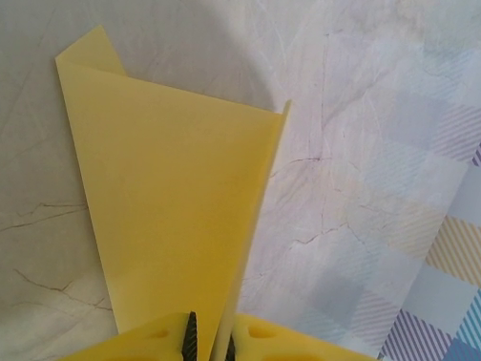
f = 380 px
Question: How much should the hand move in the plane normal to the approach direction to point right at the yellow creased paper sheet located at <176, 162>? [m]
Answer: 0.009 m to the left, 0.032 m up

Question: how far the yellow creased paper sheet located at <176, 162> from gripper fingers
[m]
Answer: approximately 0.047 m

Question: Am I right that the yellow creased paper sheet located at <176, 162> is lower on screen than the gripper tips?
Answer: no

